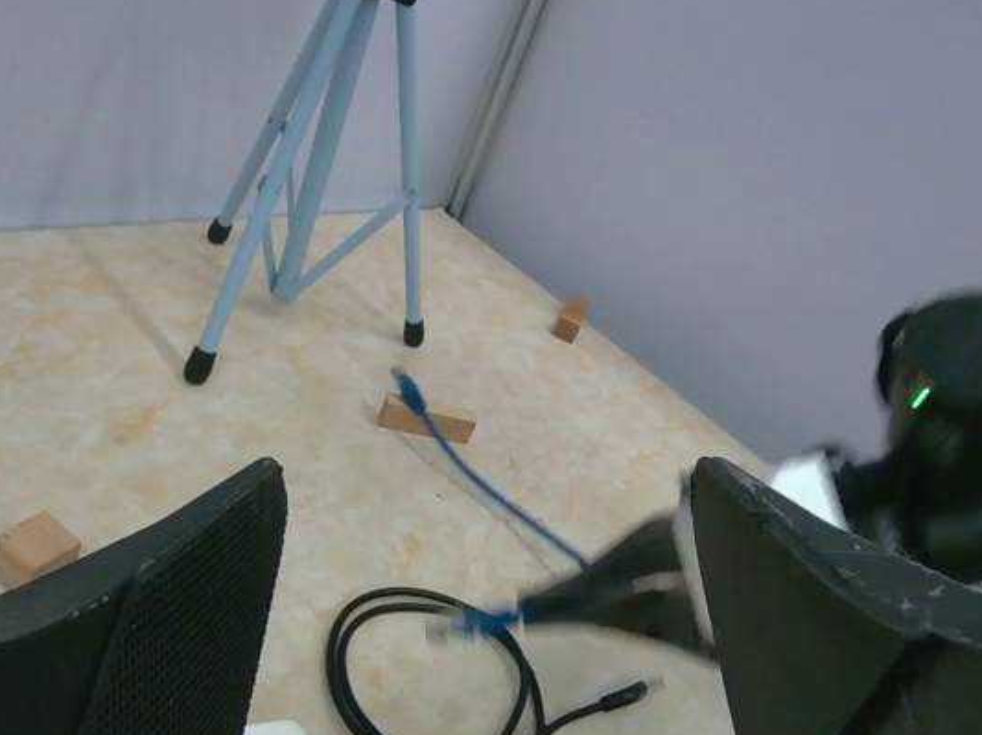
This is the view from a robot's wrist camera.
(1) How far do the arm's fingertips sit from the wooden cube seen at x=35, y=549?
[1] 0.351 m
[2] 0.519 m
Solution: [1] 0.351 m
